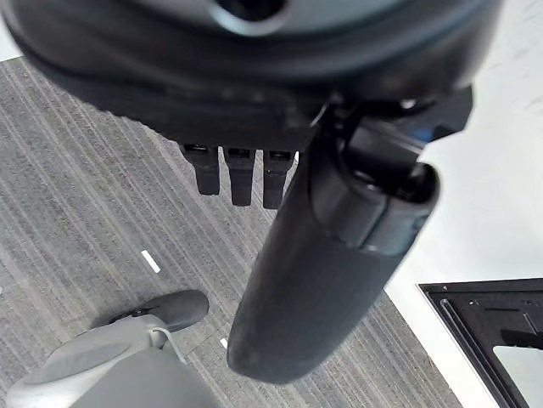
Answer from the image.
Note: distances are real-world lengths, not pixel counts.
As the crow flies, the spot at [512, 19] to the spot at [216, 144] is 0.37 metres.
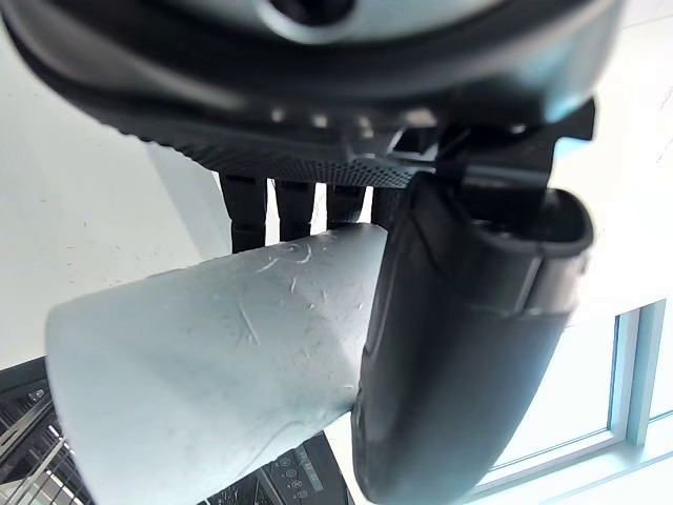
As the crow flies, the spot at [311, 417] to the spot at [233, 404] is 0.02 metres.
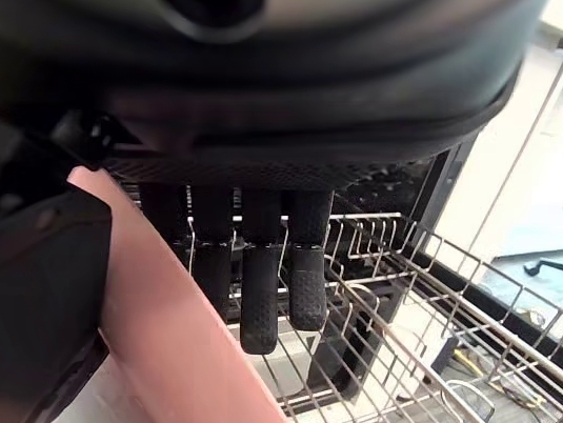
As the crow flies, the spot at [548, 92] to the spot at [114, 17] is 0.62 metres.
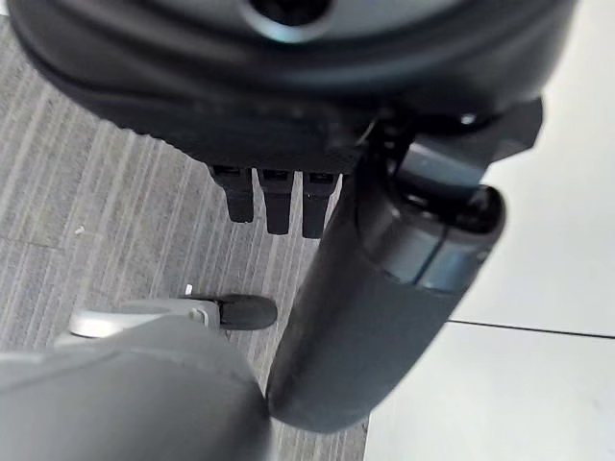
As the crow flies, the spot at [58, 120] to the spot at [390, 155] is 0.75 metres.
